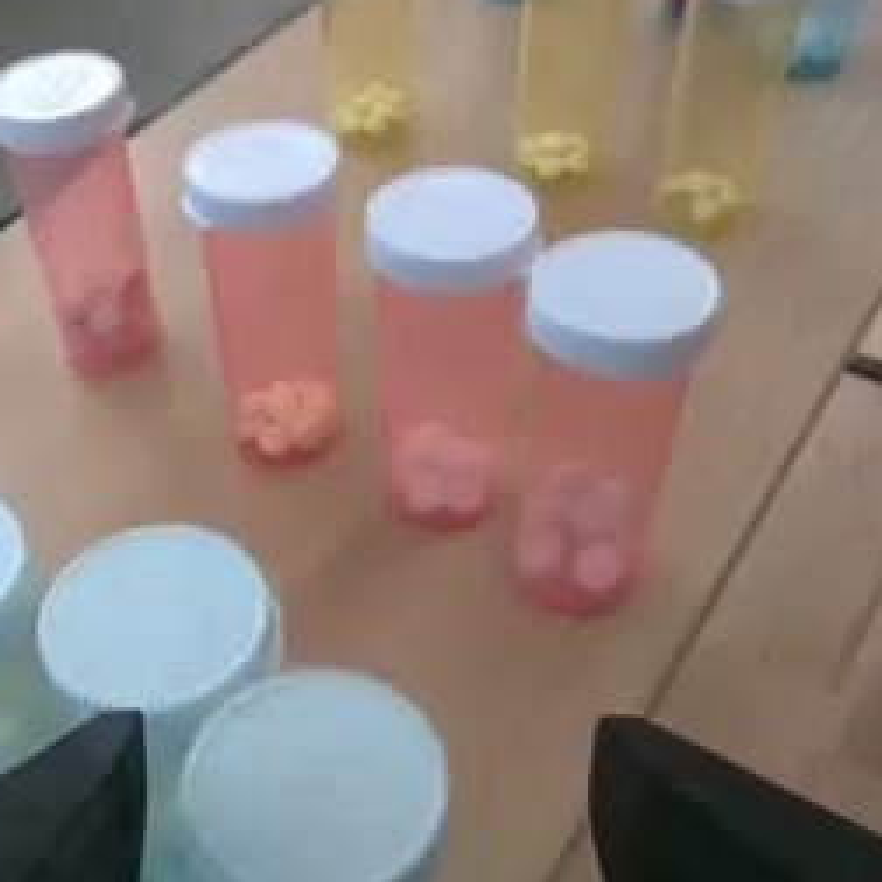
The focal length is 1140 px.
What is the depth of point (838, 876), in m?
0.072
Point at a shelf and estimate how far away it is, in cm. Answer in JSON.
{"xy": [806, 320], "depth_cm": 24.1}
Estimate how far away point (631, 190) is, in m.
0.278
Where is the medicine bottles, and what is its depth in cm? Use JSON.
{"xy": [453, 376], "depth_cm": 18.6}
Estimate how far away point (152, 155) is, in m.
0.310
